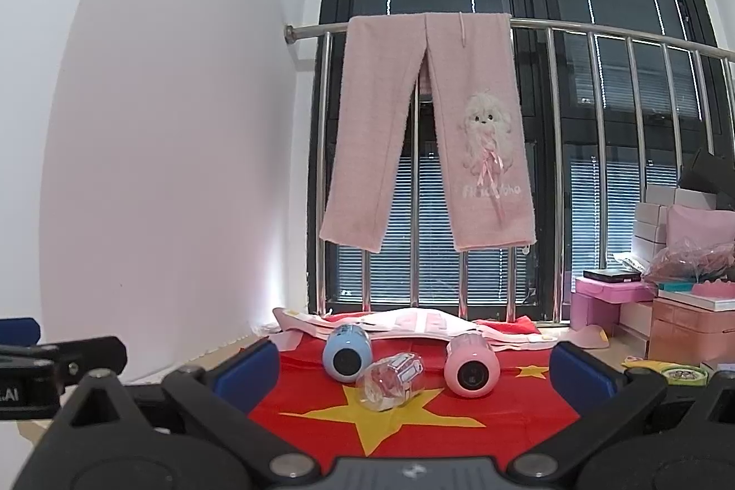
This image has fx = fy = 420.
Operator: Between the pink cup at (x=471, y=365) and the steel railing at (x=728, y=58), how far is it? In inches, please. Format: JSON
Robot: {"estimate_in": 52.6}
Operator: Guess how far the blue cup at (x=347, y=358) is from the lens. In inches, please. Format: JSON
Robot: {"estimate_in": 24.5}
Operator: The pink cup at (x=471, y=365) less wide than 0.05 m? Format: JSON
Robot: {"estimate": false}
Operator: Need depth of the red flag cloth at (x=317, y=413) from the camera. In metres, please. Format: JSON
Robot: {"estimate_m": 0.495}
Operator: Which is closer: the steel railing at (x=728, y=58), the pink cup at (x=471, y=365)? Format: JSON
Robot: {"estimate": "pink cup"}
